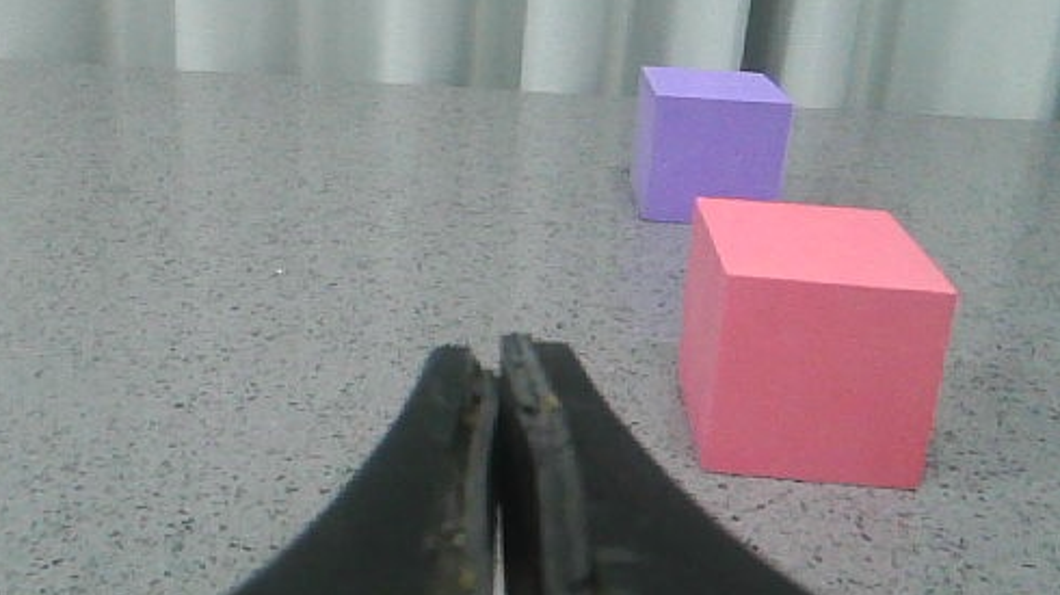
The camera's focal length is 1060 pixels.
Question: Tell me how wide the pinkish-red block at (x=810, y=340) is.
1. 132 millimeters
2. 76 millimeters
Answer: 2

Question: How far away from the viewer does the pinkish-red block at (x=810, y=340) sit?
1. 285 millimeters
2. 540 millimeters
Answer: 1

